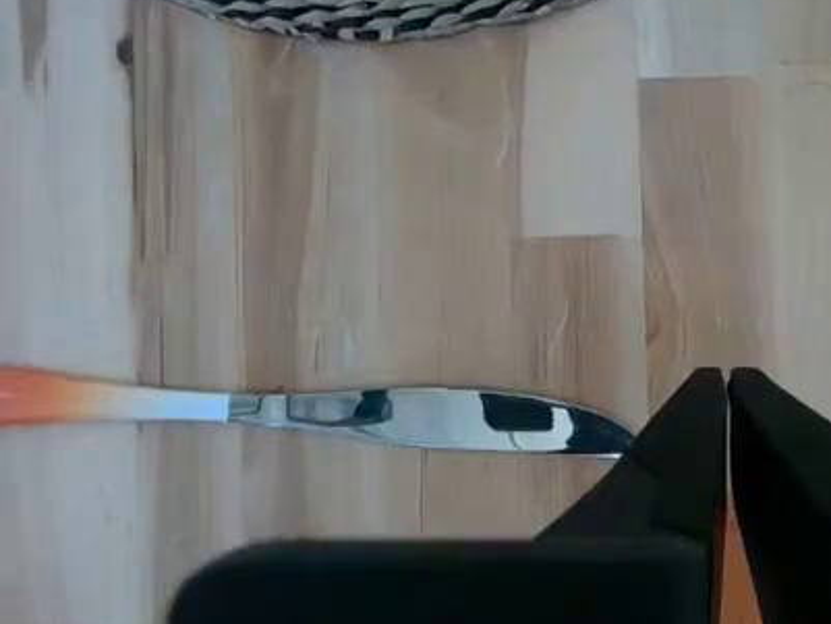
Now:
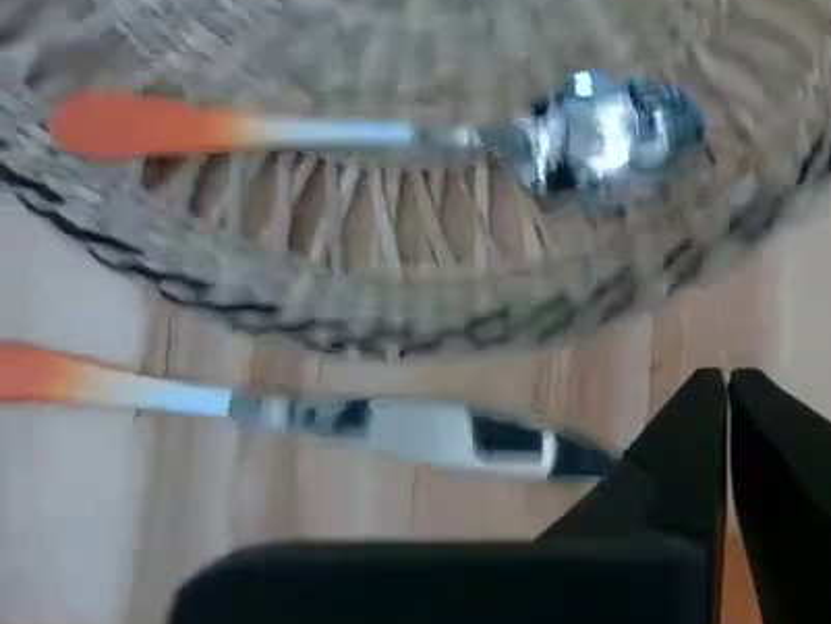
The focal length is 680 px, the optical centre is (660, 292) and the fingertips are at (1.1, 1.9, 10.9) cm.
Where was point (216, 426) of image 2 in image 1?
[218, 429]
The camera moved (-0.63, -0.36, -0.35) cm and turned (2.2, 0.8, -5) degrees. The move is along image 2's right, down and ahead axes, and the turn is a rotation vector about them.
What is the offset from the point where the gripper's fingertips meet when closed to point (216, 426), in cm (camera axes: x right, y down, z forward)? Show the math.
Same point in image 1: (218, 429)
Lens distortion: small
Without the rotation = (218, 429) rotated by (-2.2, -0.8, 5) degrees = (189, 417)
Shift in x = 189 - 216 = -27 px
Pixels from centre = 189 - 660 = -471 px
Depth = (focal length * move right - pixels from centre * move ahead) / shift = (680 * (-0.63) - (-471) * (-0.35)) / (-27) = (-428.4 - 164.85) / (-27) = -593.25 / (-27) = 22.0 cm
Right of the camera = (x - centre x) * depth / focal length = (216 - 660) * 22.0 / 680 = -14.4 cm
Down from the camera = (y - centre y) * depth / focal length = (426 - 292) * 22.0 / 680 = 4.3 cm
Offset = (right, down, depth) - fingertips = (-14.4, 4.3, 22.0) - (1.1, 1.9, 10.9) = (-15.5, 2.4, 11.1) cm
Would closing now pinch that exact spot? no
